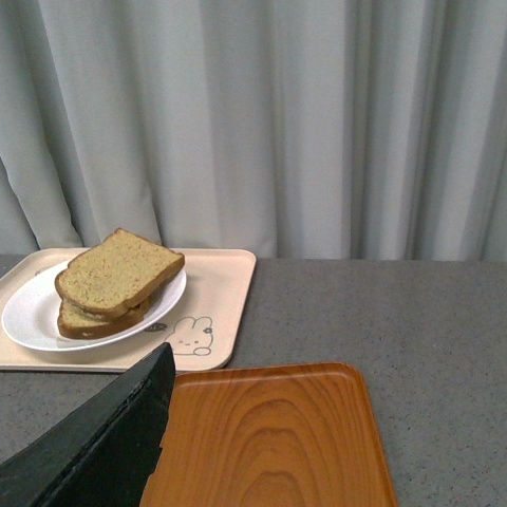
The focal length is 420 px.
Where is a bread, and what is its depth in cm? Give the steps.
Pixel: (115, 275)
Edges: (73, 304), (158, 245)
Apparent size = sqrt((158 - 73)^2 + (304 - 245)^2) = 103 px
True size: about 12.7 cm
Depth = focal length * true size / apparent size = 420 * 12.7 / 103 = 51.8 cm
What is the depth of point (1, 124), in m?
0.572
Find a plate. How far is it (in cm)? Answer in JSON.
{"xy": [31, 311], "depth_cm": 57.0}
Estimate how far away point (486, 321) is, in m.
0.555
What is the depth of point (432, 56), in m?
0.559
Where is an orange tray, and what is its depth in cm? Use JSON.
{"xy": [275, 435], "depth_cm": 40.6}
